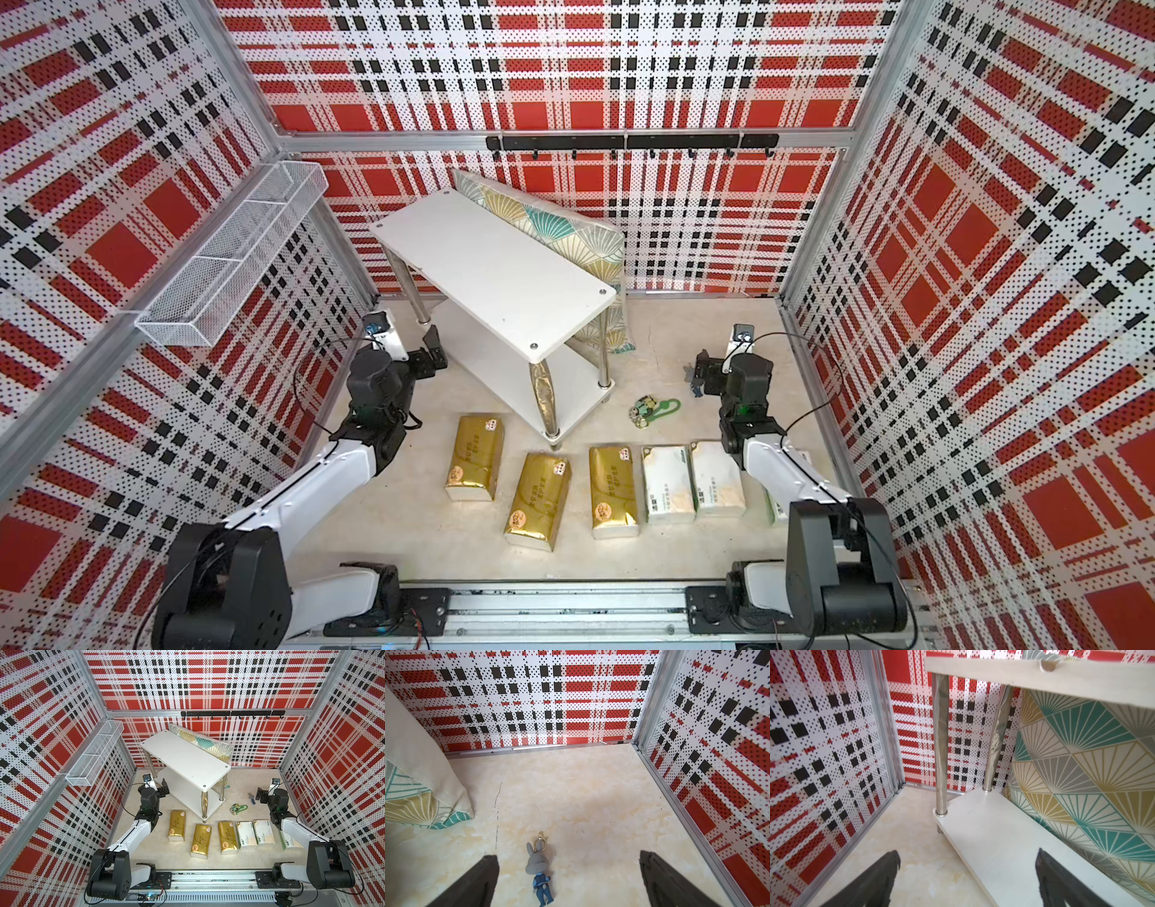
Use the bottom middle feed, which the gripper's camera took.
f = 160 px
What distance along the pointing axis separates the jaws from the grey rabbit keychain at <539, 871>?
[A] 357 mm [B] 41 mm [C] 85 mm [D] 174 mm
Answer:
[C] 85 mm
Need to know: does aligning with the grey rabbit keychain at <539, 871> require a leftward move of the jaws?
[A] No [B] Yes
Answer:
[B] Yes
